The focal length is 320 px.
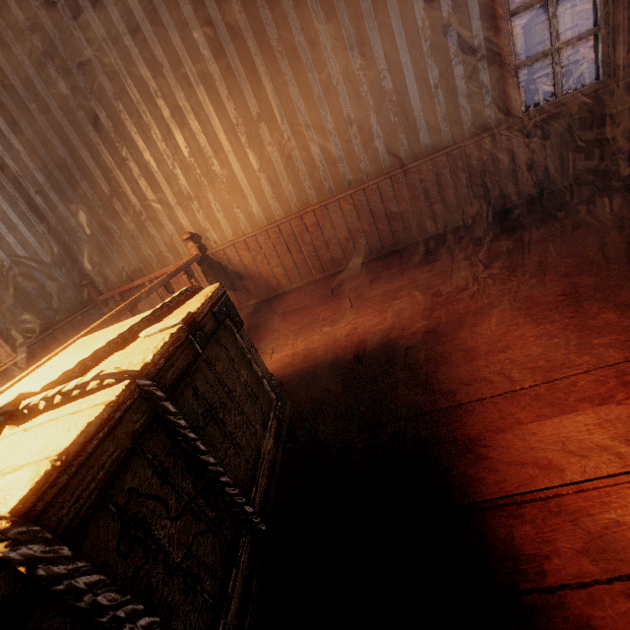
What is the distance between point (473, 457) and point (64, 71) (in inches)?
192

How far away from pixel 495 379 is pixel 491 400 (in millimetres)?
141

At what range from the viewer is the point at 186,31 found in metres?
3.07

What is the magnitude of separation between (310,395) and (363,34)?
3.37m

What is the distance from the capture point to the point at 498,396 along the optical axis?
4.78ft

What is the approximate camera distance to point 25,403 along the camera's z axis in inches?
38.2

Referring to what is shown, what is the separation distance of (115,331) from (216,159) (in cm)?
264

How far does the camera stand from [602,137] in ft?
9.08

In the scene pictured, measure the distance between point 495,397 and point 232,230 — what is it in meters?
3.37

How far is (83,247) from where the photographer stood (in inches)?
161

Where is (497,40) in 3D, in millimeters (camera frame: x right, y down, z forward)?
(1713, -2572, 2955)

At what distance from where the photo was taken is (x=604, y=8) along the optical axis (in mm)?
2844

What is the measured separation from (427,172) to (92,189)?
391 centimetres

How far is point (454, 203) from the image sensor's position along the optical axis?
359 cm

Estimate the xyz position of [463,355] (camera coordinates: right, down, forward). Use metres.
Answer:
(0.84, 0.23, 1.78)

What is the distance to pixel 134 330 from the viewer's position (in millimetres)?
1342

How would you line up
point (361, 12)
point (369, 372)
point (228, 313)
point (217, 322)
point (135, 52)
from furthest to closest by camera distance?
point (135, 52) > point (361, 12) > point (369, 372) > point (228, 313) > point (217, 322)

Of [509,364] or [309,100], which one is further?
[309,100]

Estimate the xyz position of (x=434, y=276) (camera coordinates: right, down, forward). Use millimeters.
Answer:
(1064, -346, 2803)

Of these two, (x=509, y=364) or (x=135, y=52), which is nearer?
(x=509, y=364)

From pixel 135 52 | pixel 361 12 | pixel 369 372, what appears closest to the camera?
pixel 369 372

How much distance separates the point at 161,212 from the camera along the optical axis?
3834mm

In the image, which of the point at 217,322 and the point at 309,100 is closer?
the point at 217,322
